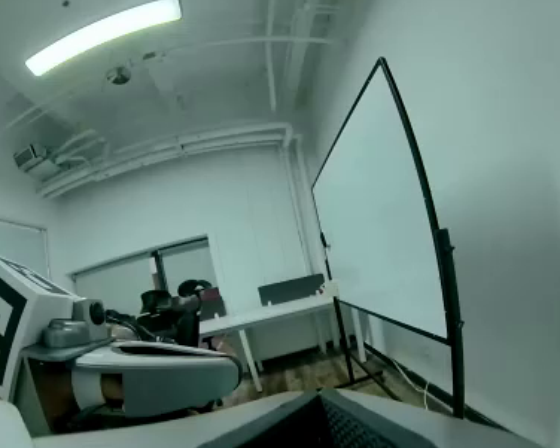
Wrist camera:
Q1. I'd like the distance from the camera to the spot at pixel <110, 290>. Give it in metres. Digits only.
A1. 2.73

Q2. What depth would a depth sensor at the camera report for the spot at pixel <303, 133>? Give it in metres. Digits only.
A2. 3.14

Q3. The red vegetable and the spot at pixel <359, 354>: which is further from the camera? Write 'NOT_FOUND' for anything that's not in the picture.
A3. NOT_FOUND

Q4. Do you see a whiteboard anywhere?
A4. Yes.

